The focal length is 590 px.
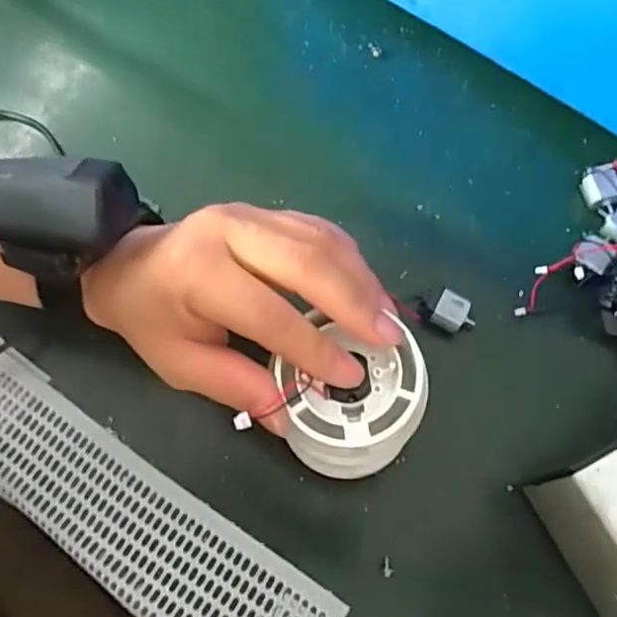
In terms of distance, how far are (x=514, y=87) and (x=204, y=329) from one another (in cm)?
24.3

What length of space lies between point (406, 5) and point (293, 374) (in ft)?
0.85

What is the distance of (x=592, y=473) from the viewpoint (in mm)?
207

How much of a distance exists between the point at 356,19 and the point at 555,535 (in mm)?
314

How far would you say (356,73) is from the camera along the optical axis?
37.3cm

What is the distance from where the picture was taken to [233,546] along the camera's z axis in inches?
11.13

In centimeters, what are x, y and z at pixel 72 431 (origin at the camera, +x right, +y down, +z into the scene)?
(-11.6, 5.9, 30.5)

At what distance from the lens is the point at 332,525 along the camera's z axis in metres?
0.37

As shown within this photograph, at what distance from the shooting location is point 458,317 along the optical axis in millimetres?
297

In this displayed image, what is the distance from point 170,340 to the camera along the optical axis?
228 millimetres

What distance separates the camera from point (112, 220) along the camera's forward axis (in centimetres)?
22.1

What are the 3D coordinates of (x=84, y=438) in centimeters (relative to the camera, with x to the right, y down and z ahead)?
(-11.0, 6.2, 30.4)

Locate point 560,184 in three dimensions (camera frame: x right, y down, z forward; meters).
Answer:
(0.146, -0.073, 0.332)

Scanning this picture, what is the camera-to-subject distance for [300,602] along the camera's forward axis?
273 mm

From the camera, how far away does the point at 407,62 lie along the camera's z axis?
367 mm

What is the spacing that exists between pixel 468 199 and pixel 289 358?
17.4 cm
